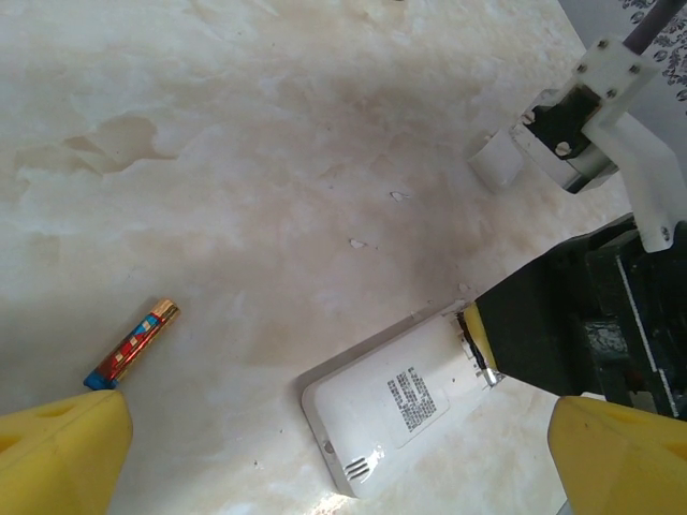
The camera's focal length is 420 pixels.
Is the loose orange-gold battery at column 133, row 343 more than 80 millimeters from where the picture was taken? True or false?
true

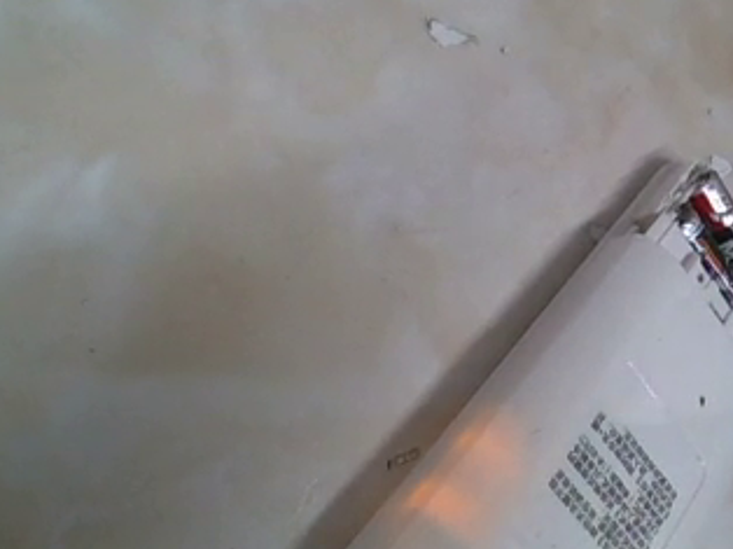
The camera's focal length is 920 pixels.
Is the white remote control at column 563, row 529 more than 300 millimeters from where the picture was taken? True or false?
false

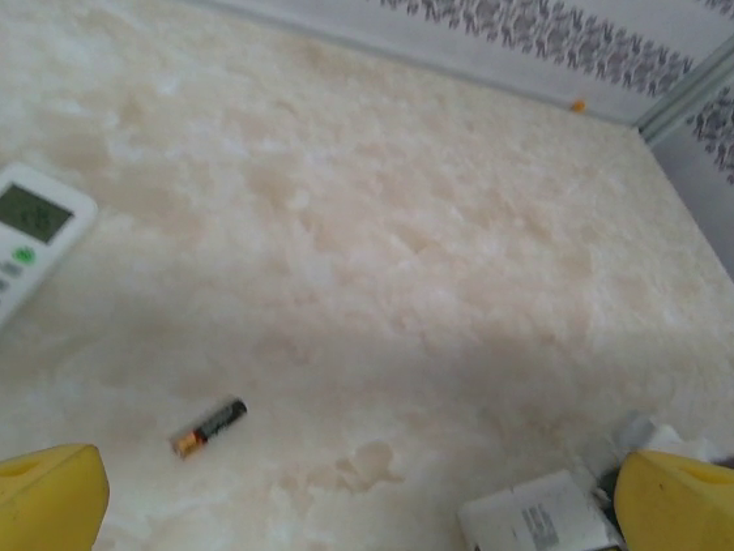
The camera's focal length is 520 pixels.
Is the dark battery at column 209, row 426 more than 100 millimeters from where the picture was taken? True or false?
true

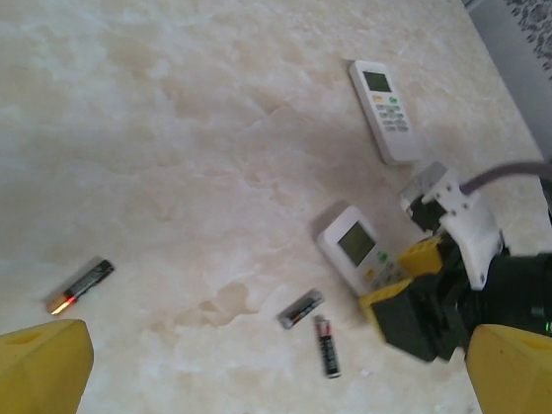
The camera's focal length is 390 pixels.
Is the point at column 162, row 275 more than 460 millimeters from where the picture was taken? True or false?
false

